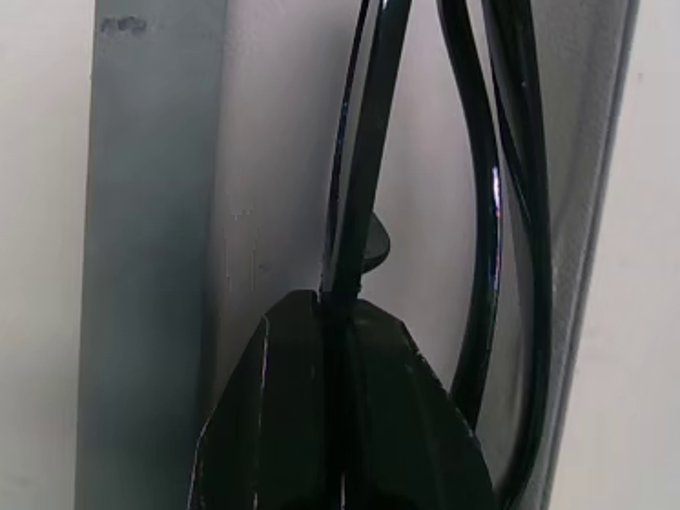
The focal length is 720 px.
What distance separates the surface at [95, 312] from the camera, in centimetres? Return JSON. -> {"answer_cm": 13.9}
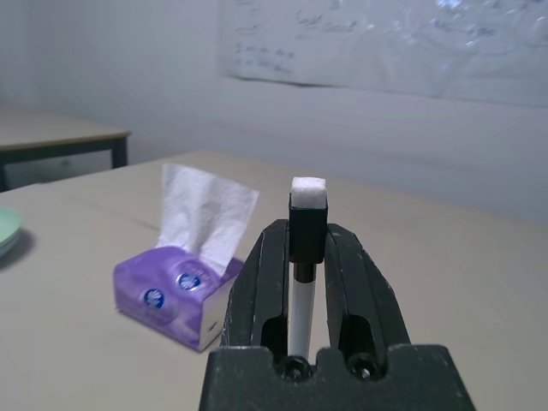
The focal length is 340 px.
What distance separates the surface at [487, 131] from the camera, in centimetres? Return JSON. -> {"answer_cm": 117.5}
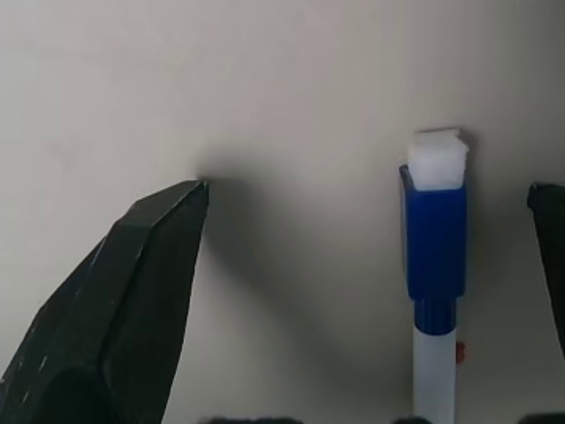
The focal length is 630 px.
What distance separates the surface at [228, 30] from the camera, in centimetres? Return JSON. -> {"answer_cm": 11.4}
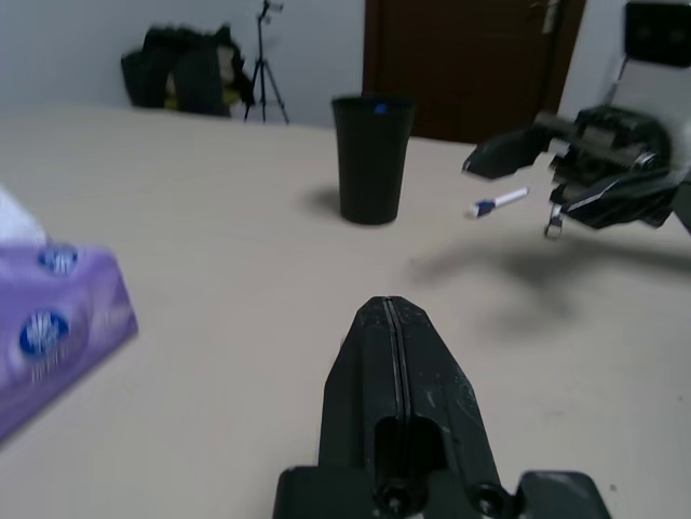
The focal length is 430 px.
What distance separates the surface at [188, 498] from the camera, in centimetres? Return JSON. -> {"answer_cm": 18.9}
